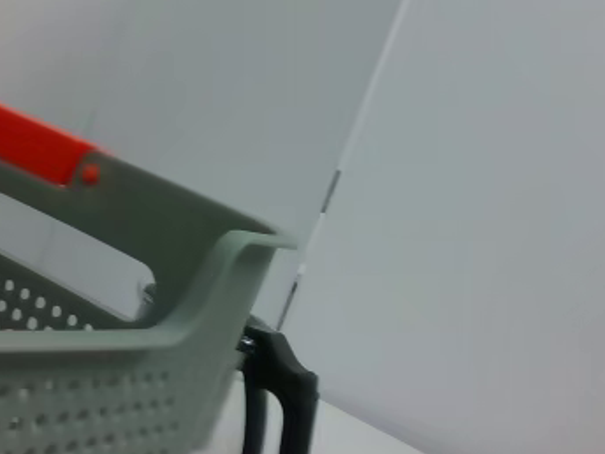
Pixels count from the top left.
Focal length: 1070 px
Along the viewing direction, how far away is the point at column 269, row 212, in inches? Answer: About 37.0 in.
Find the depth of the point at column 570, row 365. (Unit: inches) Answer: About 37.1 in.
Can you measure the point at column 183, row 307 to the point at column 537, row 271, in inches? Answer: About 25.8 in.
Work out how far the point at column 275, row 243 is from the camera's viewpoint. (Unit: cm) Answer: About 37.3 cm.
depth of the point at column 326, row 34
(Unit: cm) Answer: About 90.4 cm.
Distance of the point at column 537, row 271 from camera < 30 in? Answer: No.
